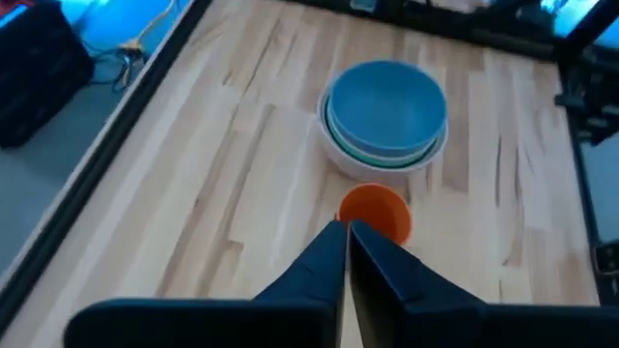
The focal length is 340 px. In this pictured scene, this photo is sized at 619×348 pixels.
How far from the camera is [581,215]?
1.699 feet

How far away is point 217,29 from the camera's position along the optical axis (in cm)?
65.2

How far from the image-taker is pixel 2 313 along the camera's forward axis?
39.1 centimetres

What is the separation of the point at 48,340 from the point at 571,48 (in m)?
0.964

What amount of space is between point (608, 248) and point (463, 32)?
461 mm

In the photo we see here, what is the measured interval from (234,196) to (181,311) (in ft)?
1.530

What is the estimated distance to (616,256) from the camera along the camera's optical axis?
457mm

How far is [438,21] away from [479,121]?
23.7cm

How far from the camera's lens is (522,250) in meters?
0.483

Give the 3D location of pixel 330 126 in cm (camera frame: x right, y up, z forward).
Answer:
(2.8, 6.3, 45.1)

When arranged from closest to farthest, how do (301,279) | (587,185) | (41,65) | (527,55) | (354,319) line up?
(301,279), (354,319), (587,185), (527,55), (41,65)

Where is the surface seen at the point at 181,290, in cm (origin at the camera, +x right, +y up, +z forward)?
(-16.3, -14.9, 42.4)

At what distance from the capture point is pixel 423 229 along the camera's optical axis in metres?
0.488

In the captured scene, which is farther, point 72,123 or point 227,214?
point 72,123

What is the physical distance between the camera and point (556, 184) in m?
0.542

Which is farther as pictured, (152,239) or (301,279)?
(152,239)

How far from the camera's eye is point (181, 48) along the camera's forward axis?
620 mm
